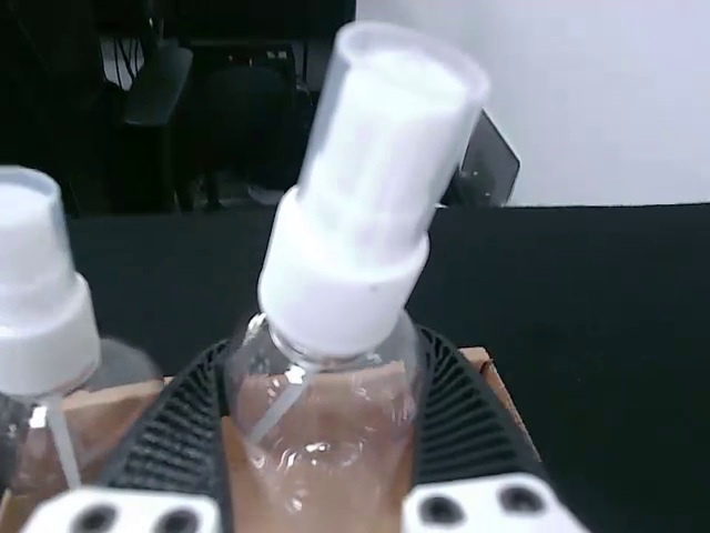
Tell me the depth offset from the spot at (x=479, y=396) to the spot at (x=74, y=234). Use a full sentence.
The distance from the camera to the spot at (x=74, y=234) minus the distance to the spot at (x=479, y=396) comes out to 0.173 m.
What depth does the camera see the spot at (x=551, y=340) at? Use a full sentence.
Seen from the camera, the spot at (x=551, y=340) lies at a depth of 0.242 m.
Check whether the distance from the camera to the spot at (x=170, y=249) exceeds 0.56 m. Return a boolean.
False
Depth order question: does the spot at (x=682, y=382) come after the spot at (x=581, y=500) going away from the camera? Return a boolean.
True
